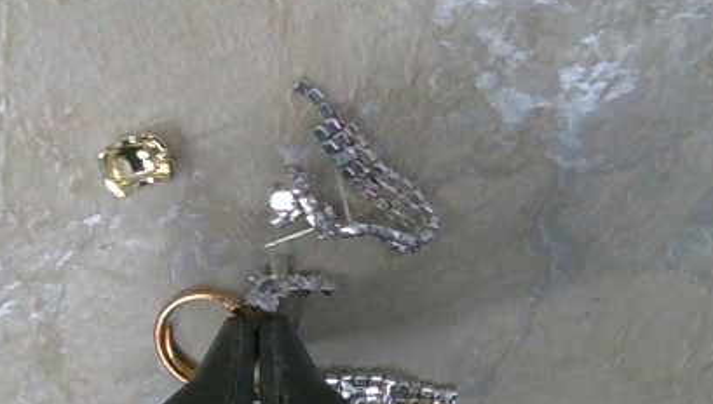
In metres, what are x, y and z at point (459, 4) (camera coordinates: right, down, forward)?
(0.016, -0.032, 0.128)

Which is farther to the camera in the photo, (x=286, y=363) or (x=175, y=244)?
(x=175, y=244)

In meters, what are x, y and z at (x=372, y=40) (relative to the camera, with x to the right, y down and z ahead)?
(0.002, -0.026, 0.129)

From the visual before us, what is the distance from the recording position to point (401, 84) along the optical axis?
0.13m

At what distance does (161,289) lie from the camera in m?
0.14

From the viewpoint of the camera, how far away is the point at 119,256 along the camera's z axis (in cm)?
14.0

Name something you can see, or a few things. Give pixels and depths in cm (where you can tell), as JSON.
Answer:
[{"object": "mixed jewelry", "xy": [366, 181], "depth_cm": 13.7}, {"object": "gold ring", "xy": [168, 338]}]

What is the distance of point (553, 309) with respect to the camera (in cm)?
15.3

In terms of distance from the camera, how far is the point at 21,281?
0.459 ft

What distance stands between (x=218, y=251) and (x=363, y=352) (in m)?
0.04

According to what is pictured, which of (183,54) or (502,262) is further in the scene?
(502,262)

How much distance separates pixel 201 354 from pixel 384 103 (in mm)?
62

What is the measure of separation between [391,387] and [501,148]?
54mm

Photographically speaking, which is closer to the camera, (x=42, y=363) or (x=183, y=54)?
(x=183, y=54)

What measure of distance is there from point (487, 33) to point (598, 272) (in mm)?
52

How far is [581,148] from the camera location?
14.0 cm

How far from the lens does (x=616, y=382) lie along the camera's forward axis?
0.16 metres

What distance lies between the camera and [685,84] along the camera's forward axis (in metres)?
0.14
